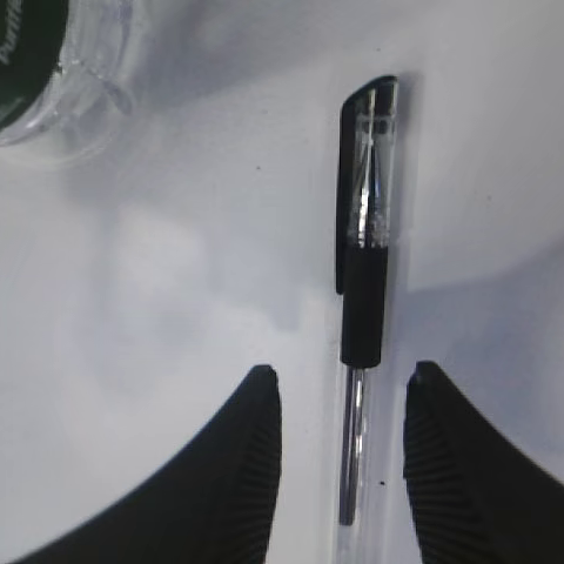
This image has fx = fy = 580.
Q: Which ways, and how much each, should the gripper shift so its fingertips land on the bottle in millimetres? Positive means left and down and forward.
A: (+55, -63, +17)
